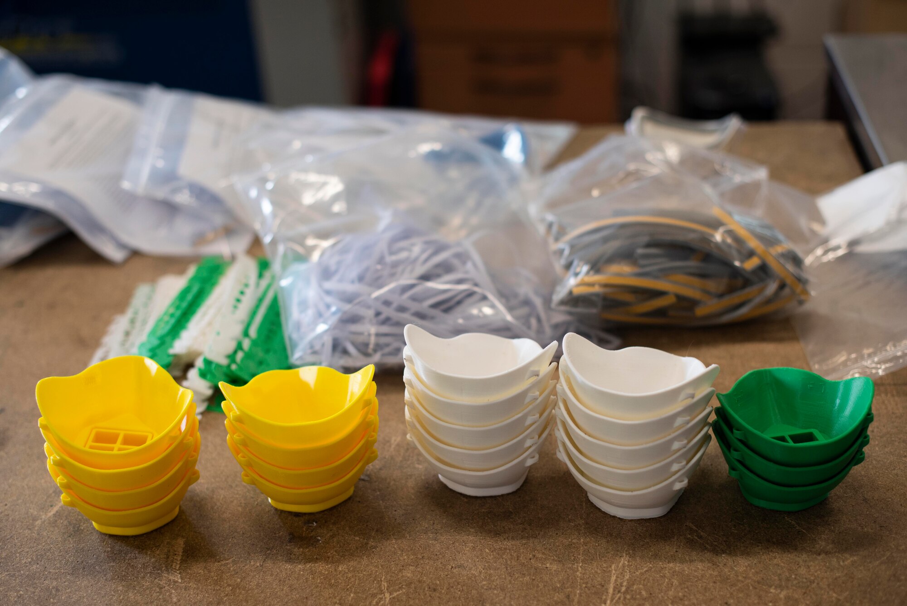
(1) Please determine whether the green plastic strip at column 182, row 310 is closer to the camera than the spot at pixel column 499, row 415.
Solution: No.
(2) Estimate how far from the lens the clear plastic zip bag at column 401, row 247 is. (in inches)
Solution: About 24.8 inches.
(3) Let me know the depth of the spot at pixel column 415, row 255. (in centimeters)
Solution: About 62.5 centimeters.
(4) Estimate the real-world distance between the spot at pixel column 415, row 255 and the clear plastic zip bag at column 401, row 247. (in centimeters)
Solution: About 1.2 centimeters.
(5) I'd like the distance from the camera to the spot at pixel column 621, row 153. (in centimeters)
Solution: About 73.9 centimeters.
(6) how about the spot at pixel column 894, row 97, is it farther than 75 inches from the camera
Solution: No.
